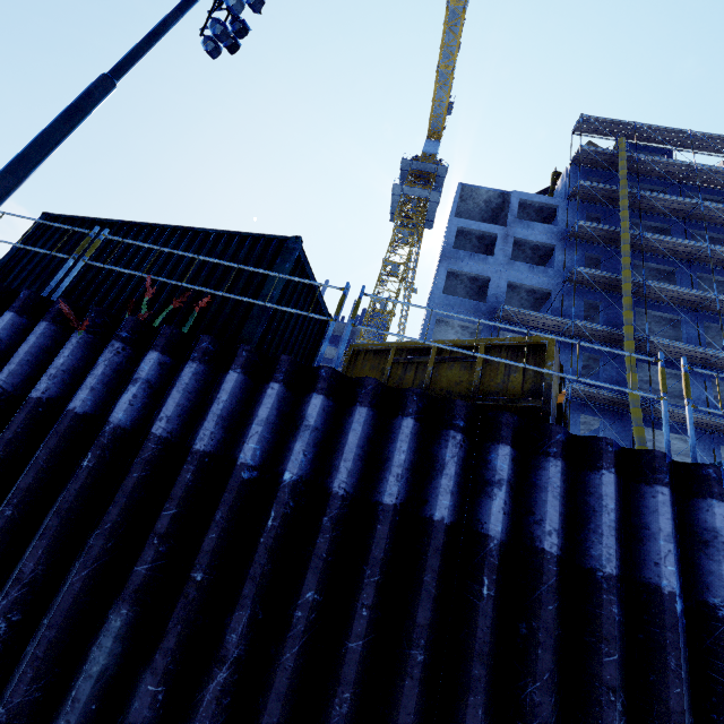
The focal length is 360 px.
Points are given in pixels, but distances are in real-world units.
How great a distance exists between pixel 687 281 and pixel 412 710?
30.9m

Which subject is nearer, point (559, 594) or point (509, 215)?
point (559, 594)

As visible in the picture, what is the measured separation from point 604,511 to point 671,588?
73cm

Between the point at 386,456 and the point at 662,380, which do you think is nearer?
the point at 386,456

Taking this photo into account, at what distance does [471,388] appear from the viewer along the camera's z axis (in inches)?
216

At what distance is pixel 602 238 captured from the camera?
2458cm

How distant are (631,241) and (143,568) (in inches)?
1207

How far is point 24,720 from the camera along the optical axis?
286 centimetres

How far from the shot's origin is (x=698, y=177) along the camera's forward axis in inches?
1061

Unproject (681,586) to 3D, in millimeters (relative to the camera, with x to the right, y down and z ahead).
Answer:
(2859, 2009, 3238)

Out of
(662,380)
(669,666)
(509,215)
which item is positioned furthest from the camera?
(509,215)

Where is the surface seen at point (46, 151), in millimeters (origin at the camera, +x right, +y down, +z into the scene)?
(-6201, -4153, 7125)

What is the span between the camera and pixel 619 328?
73.5 ft

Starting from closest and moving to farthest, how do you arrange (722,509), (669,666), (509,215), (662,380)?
(669,666) < (722,509) < (662,380) < (509,215)

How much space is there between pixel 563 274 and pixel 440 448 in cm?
2469

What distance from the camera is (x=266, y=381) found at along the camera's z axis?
4.08 meters

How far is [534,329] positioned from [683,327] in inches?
373

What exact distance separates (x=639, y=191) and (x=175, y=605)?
33312 millimetres

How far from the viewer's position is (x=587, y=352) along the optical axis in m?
21.7

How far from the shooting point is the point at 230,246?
6.45 meters

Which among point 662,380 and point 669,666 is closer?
point 669,666

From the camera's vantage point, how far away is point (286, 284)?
626 centimetres

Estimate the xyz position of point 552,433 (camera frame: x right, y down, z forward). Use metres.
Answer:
(1.96, 0.74, 3.71)
